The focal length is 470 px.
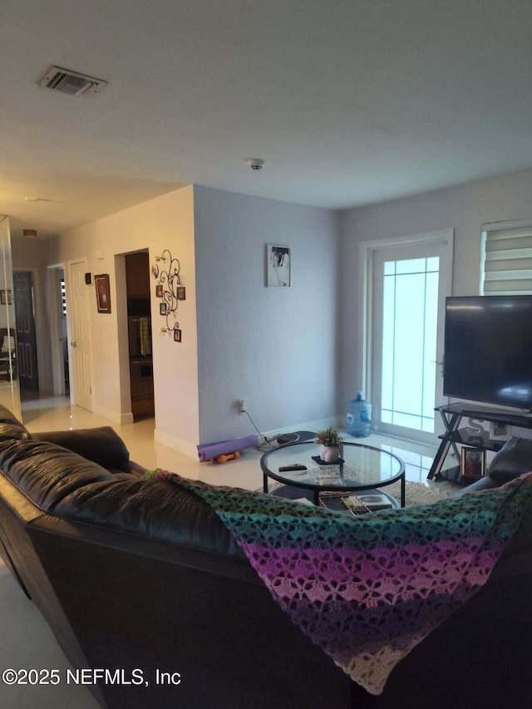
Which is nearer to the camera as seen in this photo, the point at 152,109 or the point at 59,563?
the point at 59,563

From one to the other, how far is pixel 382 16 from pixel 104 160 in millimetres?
2230

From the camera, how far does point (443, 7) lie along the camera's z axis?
5.34ft

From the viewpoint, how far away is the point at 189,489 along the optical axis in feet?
4.09

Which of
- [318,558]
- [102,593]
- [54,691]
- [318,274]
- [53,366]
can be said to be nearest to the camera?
[318,558]

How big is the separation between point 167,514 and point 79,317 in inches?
227

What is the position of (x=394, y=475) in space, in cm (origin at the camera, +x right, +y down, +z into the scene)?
(72, 68, 262)

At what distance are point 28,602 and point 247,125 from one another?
2768 millimetres

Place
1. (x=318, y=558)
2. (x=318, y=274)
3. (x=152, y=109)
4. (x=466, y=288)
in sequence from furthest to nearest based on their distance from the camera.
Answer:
(x=318, y=274), (x=466, y=288), (x=152, y=109), (x=318, y=558)

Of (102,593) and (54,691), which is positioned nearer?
(102,593)

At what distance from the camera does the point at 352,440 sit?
4.81 m

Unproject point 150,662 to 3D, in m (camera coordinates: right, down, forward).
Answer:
(-0.33, 0.87, 1.31)

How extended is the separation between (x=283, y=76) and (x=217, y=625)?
2144mm

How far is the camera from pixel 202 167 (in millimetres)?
3480

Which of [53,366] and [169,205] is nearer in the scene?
[169,205]

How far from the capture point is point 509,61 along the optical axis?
201cm

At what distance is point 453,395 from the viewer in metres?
3.82

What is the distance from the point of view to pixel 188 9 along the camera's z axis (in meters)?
1.60

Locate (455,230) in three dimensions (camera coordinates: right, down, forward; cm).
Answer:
(169, -111, 418)

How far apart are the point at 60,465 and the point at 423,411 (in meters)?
3.91

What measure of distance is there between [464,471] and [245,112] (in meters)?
2.88

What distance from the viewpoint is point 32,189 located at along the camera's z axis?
4.09 m

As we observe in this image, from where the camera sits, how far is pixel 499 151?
3189mm
